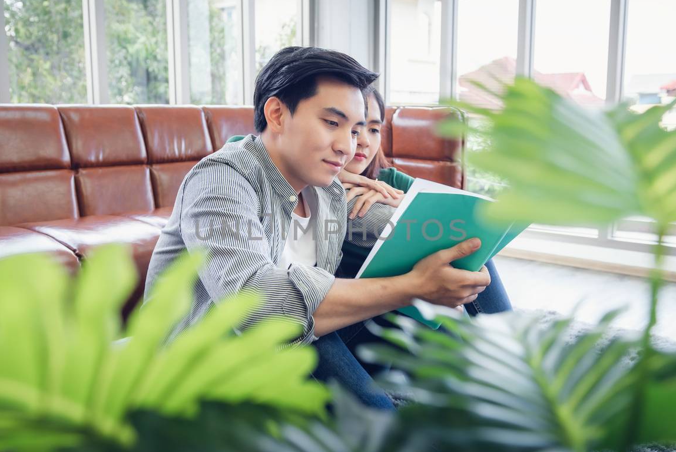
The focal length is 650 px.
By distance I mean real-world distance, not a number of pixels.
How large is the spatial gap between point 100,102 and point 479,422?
12.8 feet

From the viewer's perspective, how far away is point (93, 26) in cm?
384

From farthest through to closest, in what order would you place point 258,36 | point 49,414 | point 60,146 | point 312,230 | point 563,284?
point 258,36 > point 563,284 > point 60,146 > point 312,230 > point 49,414

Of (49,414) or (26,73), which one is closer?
(49,414)

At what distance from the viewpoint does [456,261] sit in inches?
51.2

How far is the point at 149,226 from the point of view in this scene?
246 centimetres

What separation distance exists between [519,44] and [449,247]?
11.3 feet

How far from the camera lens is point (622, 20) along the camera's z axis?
3.86 m

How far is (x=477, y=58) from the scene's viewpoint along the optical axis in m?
4.63

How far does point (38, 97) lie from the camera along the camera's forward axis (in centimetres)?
364

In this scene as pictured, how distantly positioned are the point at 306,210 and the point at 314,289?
0.46 meters

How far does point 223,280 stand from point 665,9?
11.7ft

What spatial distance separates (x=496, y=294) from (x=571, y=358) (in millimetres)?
1323

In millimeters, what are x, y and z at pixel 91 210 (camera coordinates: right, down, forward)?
(-1083, -70, 2821)

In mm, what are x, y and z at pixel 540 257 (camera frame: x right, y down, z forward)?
(1301, 205, 4172)

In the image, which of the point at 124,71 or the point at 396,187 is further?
the point at 124,71

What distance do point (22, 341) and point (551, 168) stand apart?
269 mm

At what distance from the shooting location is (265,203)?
141cm

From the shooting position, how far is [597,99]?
160 inches

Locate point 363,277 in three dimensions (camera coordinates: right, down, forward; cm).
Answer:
(5, 10, 132)

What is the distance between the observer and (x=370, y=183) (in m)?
1.98

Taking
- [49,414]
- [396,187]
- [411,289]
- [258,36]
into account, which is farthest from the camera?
[258,36]

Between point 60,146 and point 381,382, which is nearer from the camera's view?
point 381,382
